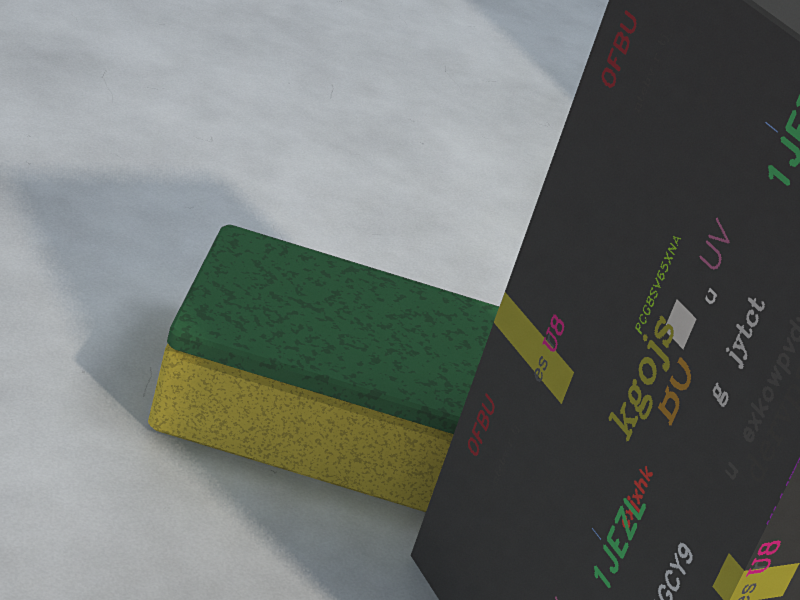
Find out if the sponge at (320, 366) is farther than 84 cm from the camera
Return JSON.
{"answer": false}
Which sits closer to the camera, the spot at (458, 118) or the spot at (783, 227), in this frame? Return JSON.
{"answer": "spot at (783, 227)"}
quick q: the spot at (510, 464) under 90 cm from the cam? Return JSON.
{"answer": true}
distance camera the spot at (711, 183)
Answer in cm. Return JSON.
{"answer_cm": 32.0}
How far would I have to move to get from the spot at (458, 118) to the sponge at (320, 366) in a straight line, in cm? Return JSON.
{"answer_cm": 28.1}
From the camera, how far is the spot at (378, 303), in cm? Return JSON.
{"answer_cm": 46.7}
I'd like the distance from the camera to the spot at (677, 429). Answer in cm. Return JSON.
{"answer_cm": 33.0}
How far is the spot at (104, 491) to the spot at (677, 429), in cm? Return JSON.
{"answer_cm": 16.2}
